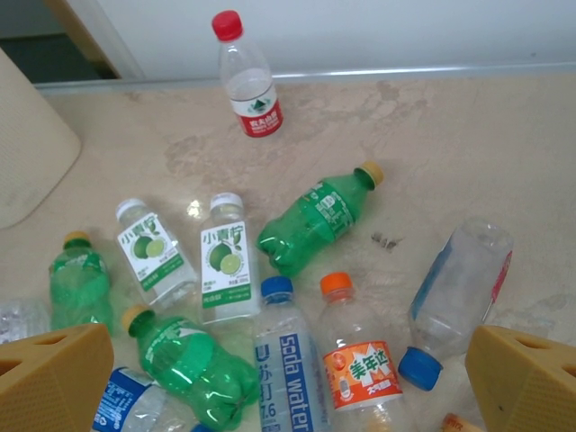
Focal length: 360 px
<question>The green bottle at (315, 220) vs the orange-capped bottle at (358, 355): is the first one nearer the camera? Return a boolean.</question>
<answer>false</answer>
<question>The point at (404, 360) and the point at (94, 300): which is further from the camera?</question>
<answer>The farther one is the point at (94, 300).</answer>
<question>Could you estimate how far the point at (261, 256) is from the camera?</question>
<answer>40.5 cm from the camera.</answer>
